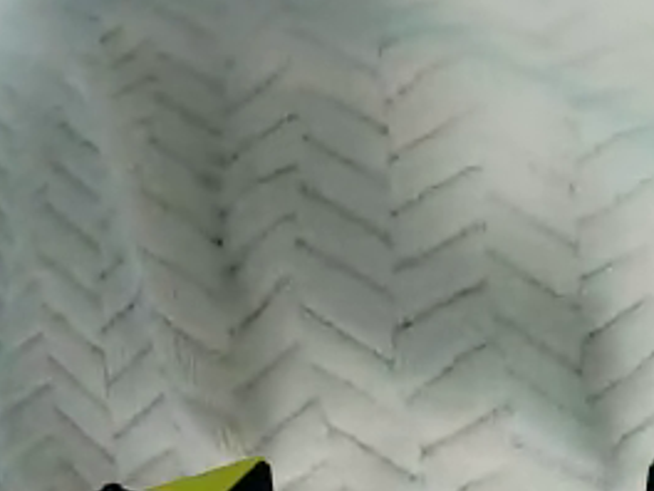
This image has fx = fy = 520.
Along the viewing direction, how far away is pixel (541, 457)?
About 12cm from the camera.
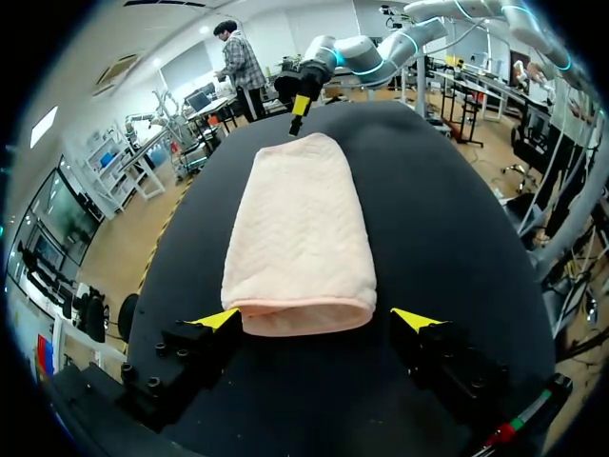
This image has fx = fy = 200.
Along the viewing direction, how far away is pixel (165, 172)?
About 260cm from the camera.
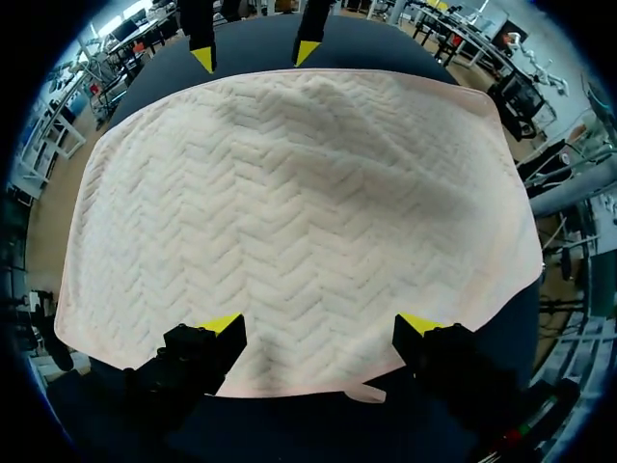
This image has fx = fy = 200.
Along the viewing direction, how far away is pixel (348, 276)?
About 15cm from the camera.
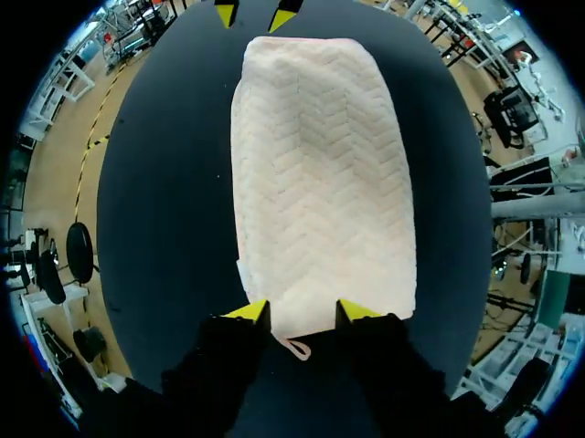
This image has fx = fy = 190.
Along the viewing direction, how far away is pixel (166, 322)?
About 17cm from the camera.
